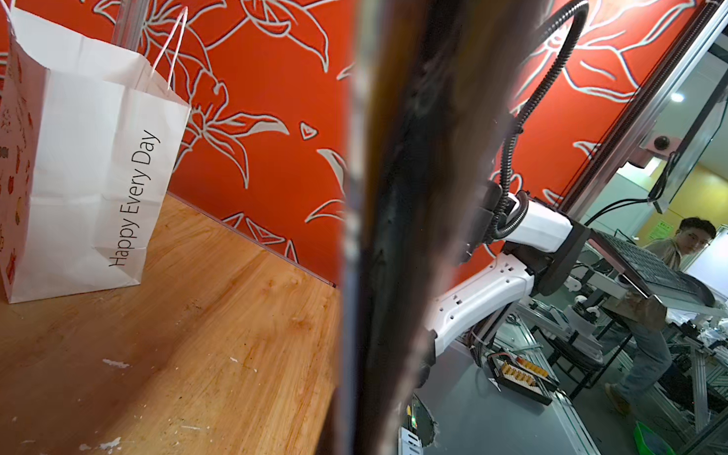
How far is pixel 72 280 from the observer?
41.8 cm

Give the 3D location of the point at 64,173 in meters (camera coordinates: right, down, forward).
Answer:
(-0.327, -0.056, 0.350)

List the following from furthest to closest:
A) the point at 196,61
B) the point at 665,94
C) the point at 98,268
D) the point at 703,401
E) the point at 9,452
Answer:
the point at 703,401
the point at 196,61
the point at 665,94
the point at 98,268
the point at 9,452

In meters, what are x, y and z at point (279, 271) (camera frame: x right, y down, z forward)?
(-0.181, 0.086, 0.710)

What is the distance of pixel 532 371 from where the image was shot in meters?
0.86

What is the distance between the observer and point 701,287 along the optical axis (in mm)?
794

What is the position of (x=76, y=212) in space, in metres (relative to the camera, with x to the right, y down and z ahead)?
(-0.338, -0.017, 0.380)

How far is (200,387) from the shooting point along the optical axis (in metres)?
0.42

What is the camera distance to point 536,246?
0.52 m

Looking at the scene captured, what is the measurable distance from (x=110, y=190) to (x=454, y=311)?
0.49m

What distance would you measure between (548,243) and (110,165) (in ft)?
1.99

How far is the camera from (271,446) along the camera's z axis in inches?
16.07

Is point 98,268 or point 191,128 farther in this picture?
point 191,128

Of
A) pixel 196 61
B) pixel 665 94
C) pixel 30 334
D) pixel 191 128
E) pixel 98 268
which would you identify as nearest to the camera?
pixel 30 334

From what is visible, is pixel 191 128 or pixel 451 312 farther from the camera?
pixel 191 128

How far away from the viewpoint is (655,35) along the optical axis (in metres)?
0.63

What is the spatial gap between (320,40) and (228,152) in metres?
0.33

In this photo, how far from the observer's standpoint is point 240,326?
531mm

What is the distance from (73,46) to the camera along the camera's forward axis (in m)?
0.43

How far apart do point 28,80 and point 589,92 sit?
866mm

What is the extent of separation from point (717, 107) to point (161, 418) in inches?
35.15

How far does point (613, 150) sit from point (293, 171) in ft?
2.21

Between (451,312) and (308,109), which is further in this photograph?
(308,109)
